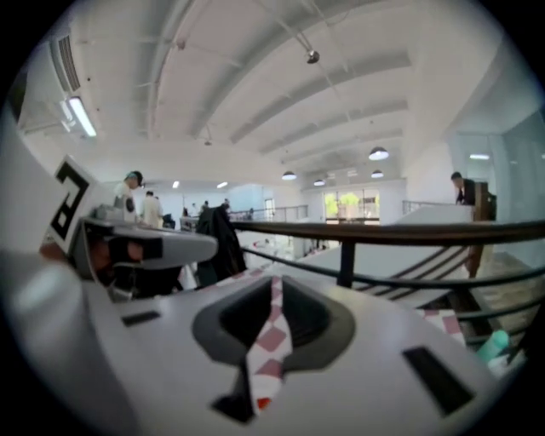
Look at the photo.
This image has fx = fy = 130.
[INFO] farther item, the surface at (x=382, y=179) vs the surface at (x=166, y=139): the surface at (x=382, y=179)
[INFO] the surface at (x=213, y=168)-the surface at (x=375, y=197) closer to camera: the surface at (x=213, y=168)
[INFO] nearer the camera, the surface at (x=283, y=190) or the surface at (x=348, y=123): the surface at (x=348, y=123)
[INFO] estimated depth of the surface at (x=325, y=169): 6.09 metres
